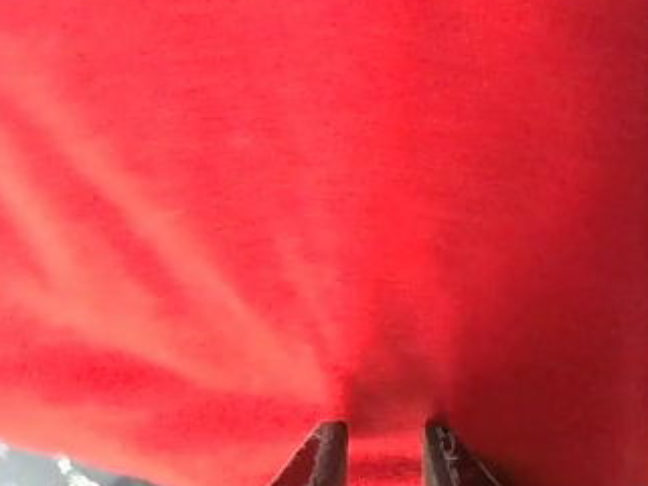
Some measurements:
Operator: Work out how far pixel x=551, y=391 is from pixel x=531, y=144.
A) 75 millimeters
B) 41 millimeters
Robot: B
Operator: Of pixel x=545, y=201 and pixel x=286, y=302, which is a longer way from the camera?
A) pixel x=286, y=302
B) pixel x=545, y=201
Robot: A
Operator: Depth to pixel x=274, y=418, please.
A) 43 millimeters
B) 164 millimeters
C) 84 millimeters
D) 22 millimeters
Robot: B
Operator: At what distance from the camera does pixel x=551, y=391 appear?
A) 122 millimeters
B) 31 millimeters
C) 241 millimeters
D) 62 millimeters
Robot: A
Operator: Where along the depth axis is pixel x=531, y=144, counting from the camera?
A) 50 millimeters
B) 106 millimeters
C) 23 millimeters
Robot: B
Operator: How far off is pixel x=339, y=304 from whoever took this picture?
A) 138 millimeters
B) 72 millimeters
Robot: A
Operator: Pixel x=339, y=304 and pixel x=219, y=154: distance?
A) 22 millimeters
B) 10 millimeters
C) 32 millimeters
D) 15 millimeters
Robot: C
